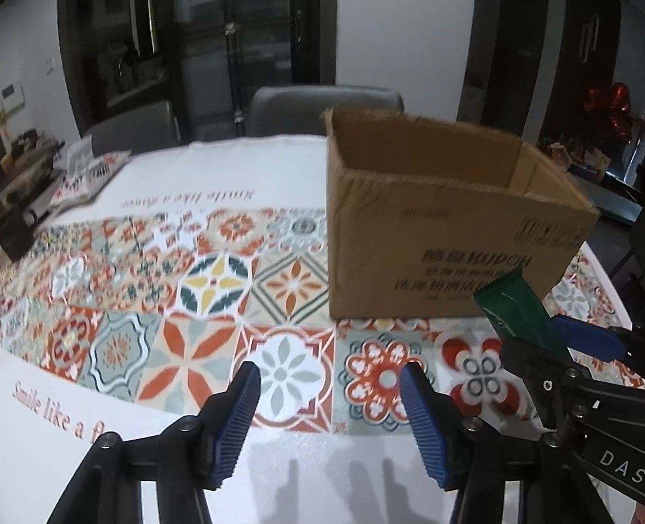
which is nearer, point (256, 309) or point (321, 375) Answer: point (321, 375)
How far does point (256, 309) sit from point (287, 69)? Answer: 136.6 centimeters
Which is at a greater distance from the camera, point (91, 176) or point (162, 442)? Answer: point (91, 176)
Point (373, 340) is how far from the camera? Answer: 25.5 centimeters
